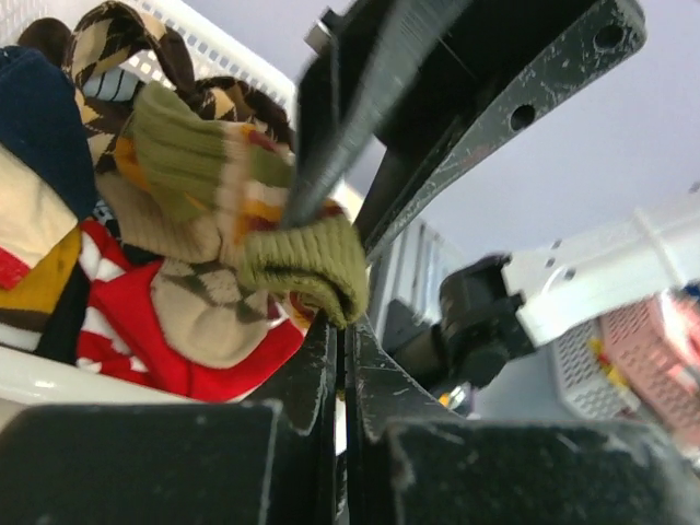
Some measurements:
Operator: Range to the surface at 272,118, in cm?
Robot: Around 39.2 centimeters.
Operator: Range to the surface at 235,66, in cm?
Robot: Around 41.6 centimeters.
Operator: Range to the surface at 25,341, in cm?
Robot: Around 23.9 centimeters.
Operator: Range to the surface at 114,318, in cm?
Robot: Around 25.8 centimeters.
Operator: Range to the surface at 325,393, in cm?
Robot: Around 8.4 centimeters.
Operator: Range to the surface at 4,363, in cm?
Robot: Around 16.0 centimeters.
